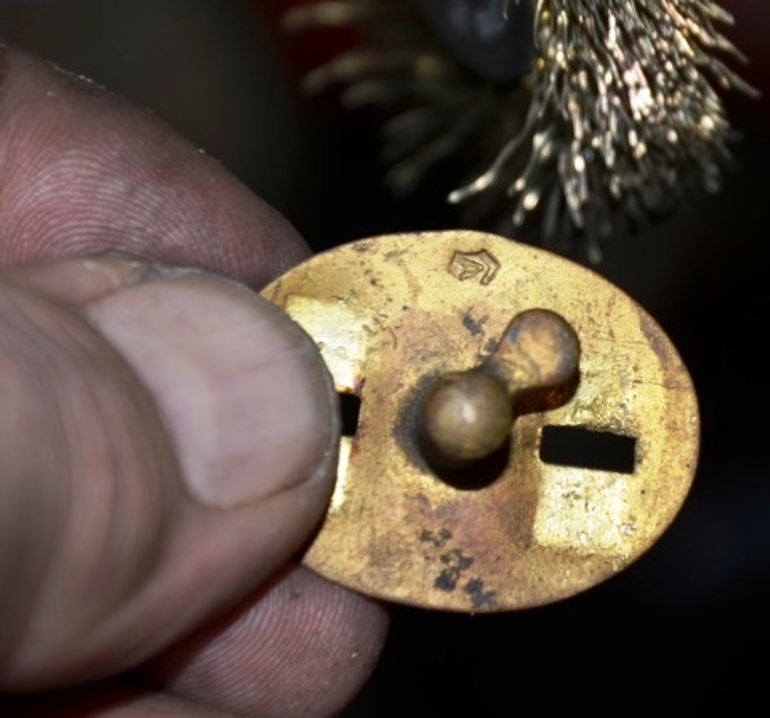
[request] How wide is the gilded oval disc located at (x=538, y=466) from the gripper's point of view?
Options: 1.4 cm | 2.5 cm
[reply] 2.5 cm
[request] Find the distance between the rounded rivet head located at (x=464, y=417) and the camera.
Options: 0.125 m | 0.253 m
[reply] 0.125 m
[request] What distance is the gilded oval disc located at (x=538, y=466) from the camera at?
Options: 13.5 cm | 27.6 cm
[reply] 13.5 cm
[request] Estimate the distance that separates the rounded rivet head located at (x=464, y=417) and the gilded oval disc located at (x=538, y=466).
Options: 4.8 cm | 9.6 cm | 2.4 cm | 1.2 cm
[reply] 1.2 cm
